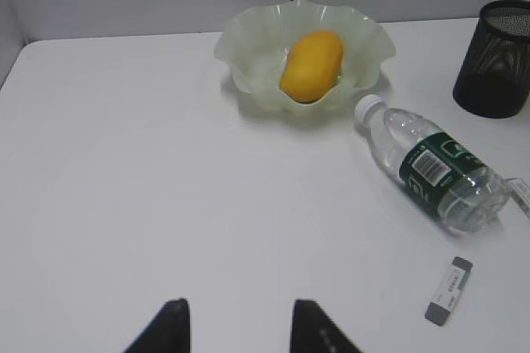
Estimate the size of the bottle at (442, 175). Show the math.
Physical span ≈ 17.9 cm
Opposite edges: (356, 105), (493, 216)
Apparent span = √((493 − 356)² + (216 − 105)²) = 176 px
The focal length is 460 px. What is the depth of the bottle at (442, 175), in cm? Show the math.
Distance from the camera = focal length × physical span / apparent span = 460 × 17.9 / 176 = 46.8 cm
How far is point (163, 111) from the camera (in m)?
0.568
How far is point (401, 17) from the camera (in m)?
0.676
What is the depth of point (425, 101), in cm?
55.5
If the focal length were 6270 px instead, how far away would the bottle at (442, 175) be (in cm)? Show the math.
Distance from the camera = focal length × physical span / apparent span = 6270 × 17.9 / 176 = 637.7 cm
